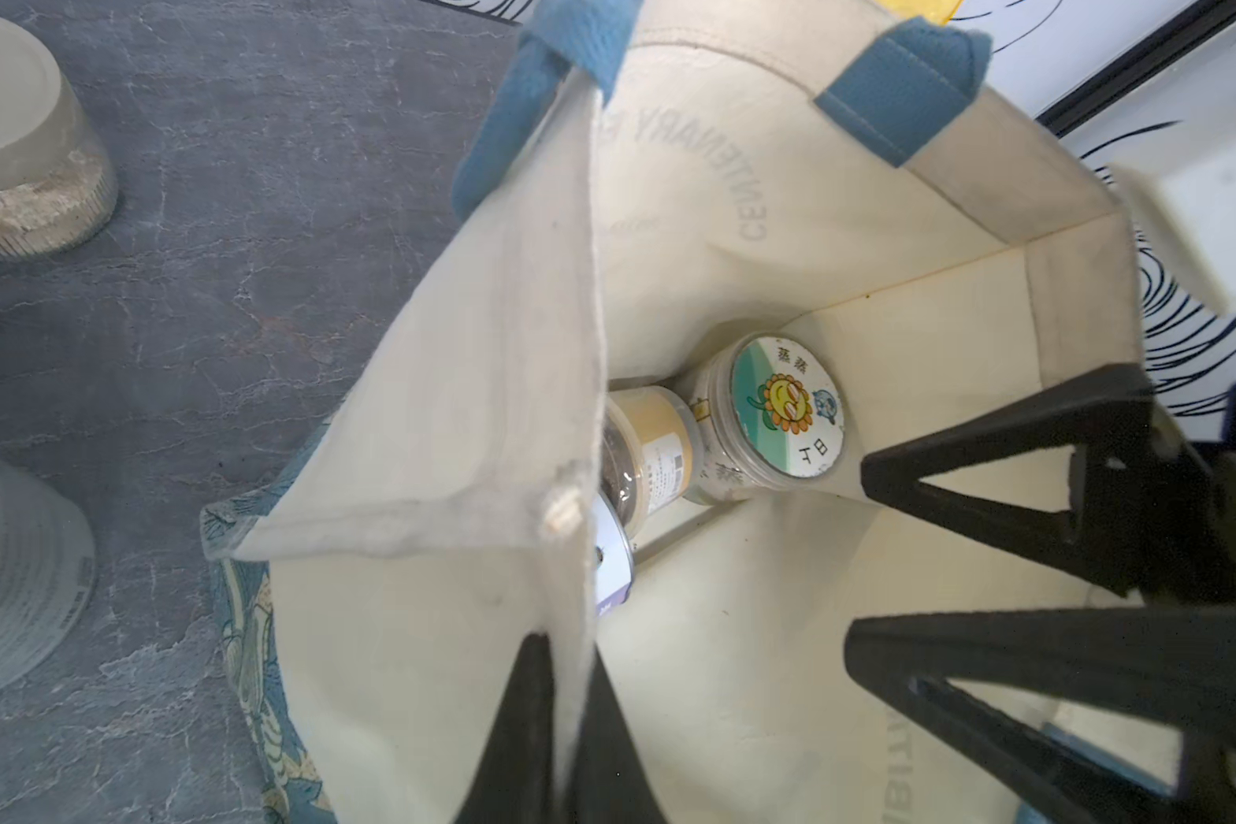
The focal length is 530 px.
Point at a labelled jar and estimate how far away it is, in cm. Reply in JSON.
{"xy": [766, 402], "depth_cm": 27.5}
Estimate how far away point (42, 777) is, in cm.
20.6
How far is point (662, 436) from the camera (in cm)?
26.5
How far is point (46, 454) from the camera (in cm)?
24.3
